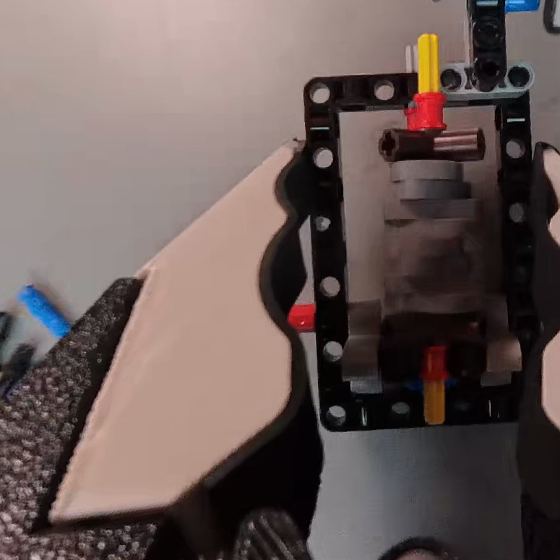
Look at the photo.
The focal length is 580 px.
* **camera-nearest of the spot at pixel (x=111, y=452) and the spot at pixel (x=334, y=182):** The spot at pixel (x=111, y=452)
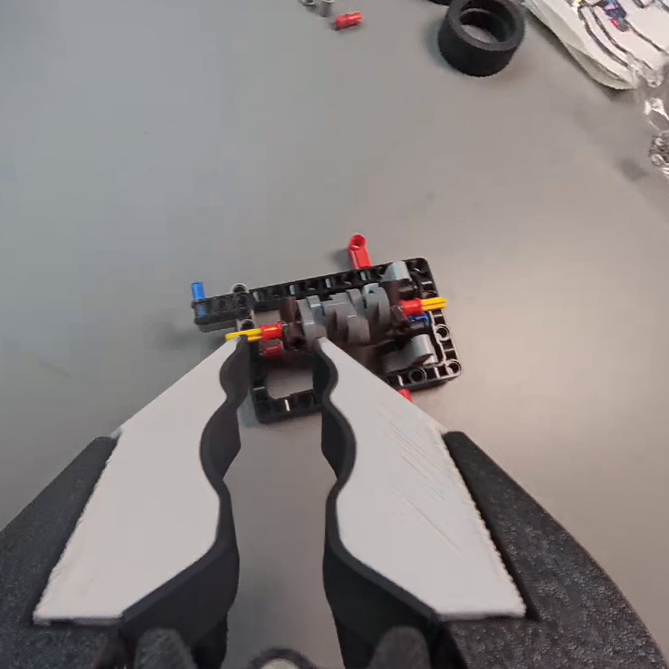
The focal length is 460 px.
* **camera-nearest of the spot at pixel (x=164, y=541) and the spot at pixel (x=102, y=413):** The spot at pixel (x=164, y=541)
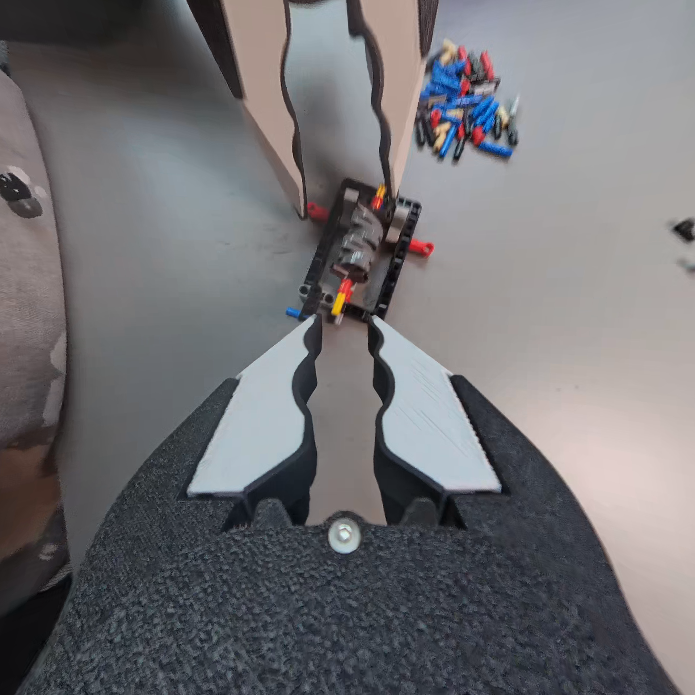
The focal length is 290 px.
* **camera-nearest of the spot at pixel (x=431, y=367) and the spot at pixel (x=673, y=336):** The spot at pixel (x=431, y=367)
